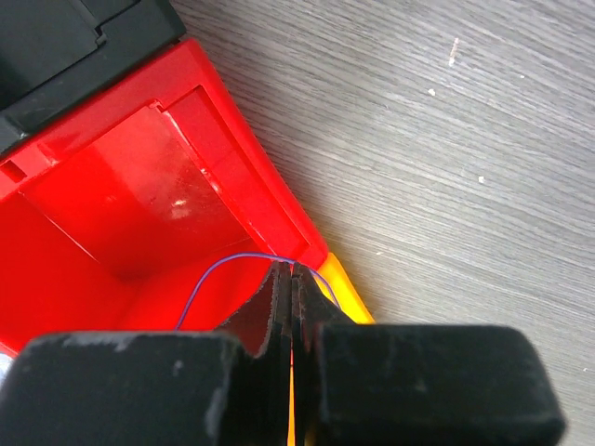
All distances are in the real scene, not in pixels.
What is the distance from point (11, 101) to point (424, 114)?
0.519ft

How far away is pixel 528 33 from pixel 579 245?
0.13m

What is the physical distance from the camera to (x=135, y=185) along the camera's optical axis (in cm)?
21.1

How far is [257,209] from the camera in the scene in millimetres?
155

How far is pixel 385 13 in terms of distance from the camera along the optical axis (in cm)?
14.6

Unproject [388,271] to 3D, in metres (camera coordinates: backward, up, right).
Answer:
(-0.237, -0.030, 0.058)

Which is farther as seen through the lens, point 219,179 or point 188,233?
point 188,233

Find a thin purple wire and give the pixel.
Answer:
[244,255]

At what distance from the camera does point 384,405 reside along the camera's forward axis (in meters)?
0.03

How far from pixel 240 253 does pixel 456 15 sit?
15.7 centimetres

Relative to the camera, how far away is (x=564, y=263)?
21.6 cm

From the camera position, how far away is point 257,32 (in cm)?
15.5

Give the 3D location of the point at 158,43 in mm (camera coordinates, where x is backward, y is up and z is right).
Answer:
(-124, 62, -48)

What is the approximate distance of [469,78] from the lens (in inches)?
6.20

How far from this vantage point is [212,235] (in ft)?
0.76

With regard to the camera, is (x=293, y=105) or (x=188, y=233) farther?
(x=188, y=233)

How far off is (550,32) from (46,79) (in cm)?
18.3

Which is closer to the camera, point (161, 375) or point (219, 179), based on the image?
point (161, 375)
